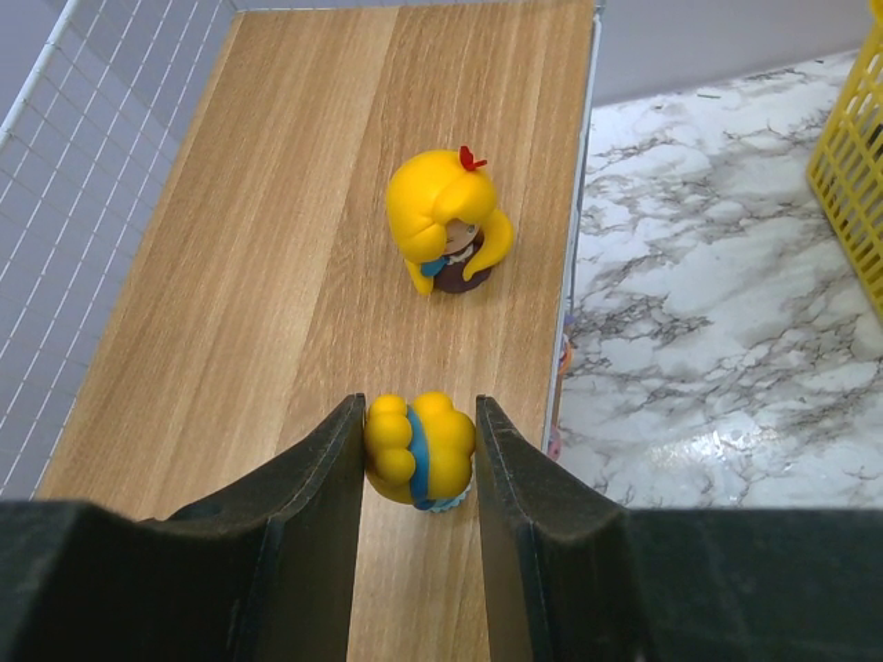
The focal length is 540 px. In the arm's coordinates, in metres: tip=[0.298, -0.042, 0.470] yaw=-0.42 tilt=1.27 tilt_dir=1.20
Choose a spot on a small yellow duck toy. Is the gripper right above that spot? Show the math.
Small yellow duck toy: at (417, 450)
Where the gripper would land: (422, 405)
Error right in the picture ≈ 0.001 m
Error up in the picture ≈ -0.014 m
Picture right, in the arm's axes = (cos(yaw), sin(yaw)) = (cos(-0.42), sin(-0.42)) = (0.913, -0.408)
Picture up, in the arm's axes = (-sin(yaw), cos(yaw)) = (0.408, 0.913)
Move = error right × picture right + error up × picture up = 0.001 × (0.913, -0.408) + (-0.014) × (0.408, 0.913) = (-0.005, -0.013) m
Goal = tip + move = (0.298, -0.042) + (-0.005, -0.013) = (0.293, -0.055) m
Distance to move = √((-0.005)² + (-0.013)²) = 0.014 m
Lined up (within 0.02 m)? 0.014 < 0.02, so yes
